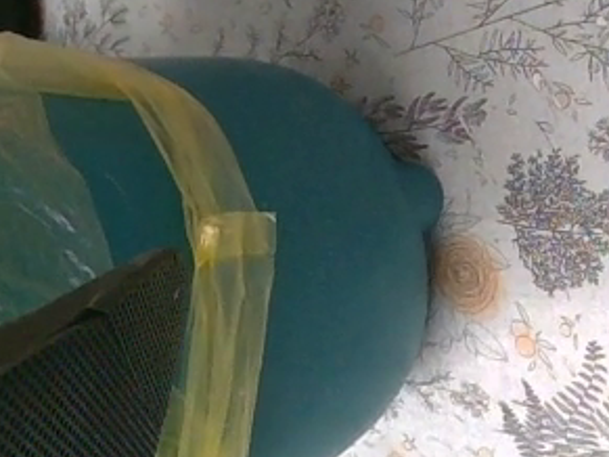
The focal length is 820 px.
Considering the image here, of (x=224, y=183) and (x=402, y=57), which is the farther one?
(x=402, y=57)

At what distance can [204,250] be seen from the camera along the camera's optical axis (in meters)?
0.265

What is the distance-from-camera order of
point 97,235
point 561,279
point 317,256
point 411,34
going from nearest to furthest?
point 97,235, point 317,256, point 561,279, point 411,34

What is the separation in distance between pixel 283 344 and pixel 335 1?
7.45 inches

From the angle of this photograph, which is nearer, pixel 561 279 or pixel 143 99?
pixel 143 99

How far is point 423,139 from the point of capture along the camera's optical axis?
0.381 metres

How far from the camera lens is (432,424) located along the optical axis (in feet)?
1.370

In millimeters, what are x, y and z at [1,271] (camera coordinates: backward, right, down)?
(-228, -79, 11)

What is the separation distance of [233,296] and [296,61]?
19.8cm

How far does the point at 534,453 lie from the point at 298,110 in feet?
0.623

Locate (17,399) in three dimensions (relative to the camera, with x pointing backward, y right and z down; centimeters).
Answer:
(-9.5, -3.1, 1.8)

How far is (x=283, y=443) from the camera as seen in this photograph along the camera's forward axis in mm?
309

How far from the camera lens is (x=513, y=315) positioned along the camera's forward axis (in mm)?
364

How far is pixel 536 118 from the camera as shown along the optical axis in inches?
13.06

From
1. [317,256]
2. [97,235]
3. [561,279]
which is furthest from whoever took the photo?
[561,279]

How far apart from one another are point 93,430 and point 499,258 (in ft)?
0.901

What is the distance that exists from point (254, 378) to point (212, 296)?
31mm

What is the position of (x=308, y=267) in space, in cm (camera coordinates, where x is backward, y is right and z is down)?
(-30.7, 0.2, 1.4)

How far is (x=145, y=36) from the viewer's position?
1.755ft

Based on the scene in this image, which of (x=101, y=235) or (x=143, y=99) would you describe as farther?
(x=143, y=99)

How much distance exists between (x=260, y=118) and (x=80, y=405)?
223 mm

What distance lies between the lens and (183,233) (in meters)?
0.267

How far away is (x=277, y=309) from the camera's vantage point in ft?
0.960
